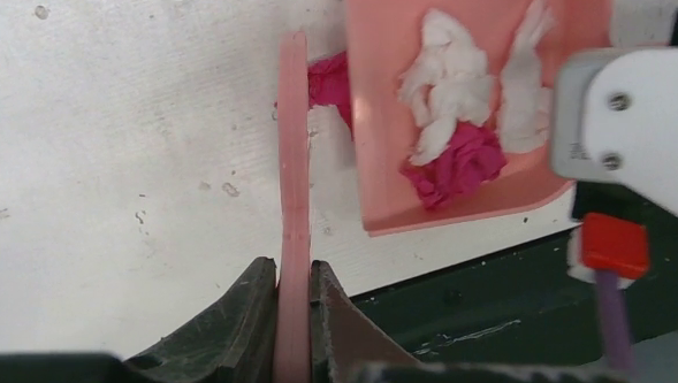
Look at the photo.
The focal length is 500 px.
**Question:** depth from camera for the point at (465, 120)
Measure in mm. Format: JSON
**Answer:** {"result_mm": 268}

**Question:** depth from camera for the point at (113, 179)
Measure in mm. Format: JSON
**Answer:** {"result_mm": 306}

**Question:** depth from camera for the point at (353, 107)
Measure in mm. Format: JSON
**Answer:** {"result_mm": 272}

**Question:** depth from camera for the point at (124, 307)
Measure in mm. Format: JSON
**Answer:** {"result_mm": 341}

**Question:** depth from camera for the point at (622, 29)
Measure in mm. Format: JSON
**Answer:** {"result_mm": 329}

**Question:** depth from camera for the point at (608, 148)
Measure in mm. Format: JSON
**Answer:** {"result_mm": 163}

